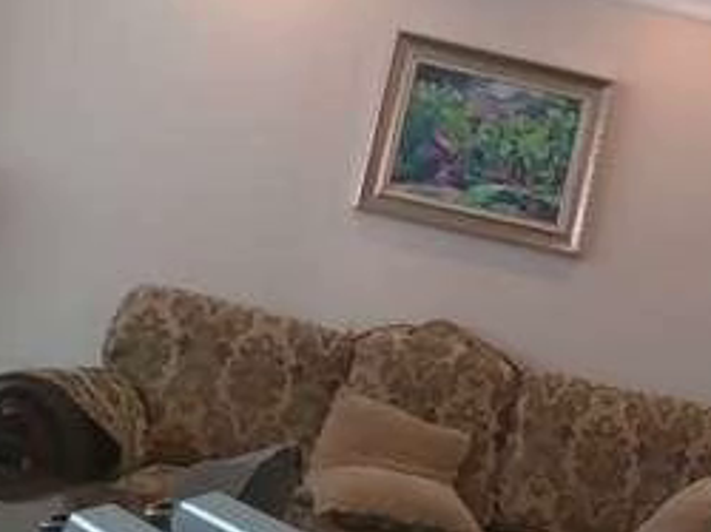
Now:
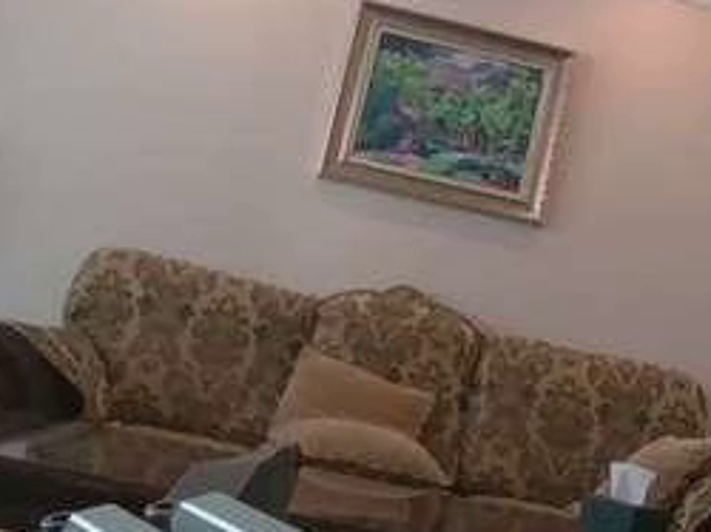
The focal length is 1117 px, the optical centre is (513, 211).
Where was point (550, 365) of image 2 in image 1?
[587, 404]
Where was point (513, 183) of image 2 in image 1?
[550, 214]
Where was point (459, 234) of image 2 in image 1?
[496, 267]
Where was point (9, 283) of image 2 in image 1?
[50, 324]
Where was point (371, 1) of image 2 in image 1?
[407, 31]
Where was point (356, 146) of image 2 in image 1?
[393, 178]
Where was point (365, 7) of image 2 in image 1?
[402, 37]
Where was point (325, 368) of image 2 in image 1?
[361, 409]
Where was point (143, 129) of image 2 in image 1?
[181, 164]
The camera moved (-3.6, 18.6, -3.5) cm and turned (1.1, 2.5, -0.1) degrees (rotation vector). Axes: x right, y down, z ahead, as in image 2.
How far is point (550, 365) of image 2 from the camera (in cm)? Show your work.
In image 1: (587, 404)
Lens distortion: small
Without the rotation = (587, 404) rotated by (-1.1, -2.5, 0.1) degrees = (538, 426)
Shift in y = 426 - 365 = 61 px
Pixels from centre = 426 - 211 = 215 px
Depth = (focal length * move down - pixels from centre * move ahead) / shift = (1117 * 18.6 - 215 * (-3.5)) / 61 = (20776.2 - (-752.5)) / 61 = 21528.7 / 61 = 352.9 cm
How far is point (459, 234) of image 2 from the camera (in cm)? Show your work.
In image 1: (496, 267)
Lens distortion: small
Without the rotation = (496, 267) rotated by (-1.1, -2.5, 0.1) degrees = (447, 289)
Shift in y = 289 - 234 = 55 px
Pixels from centre = 289 - 211 = 78 px
Depth = (focal length * move down - pixels from centre * move ahead) / shift = (1117 * 18.6 - 78 * (-3.5)) / 55 = (20776.2 - (-273)) / 55 = 21049.2 / 55 = 382.7 cm
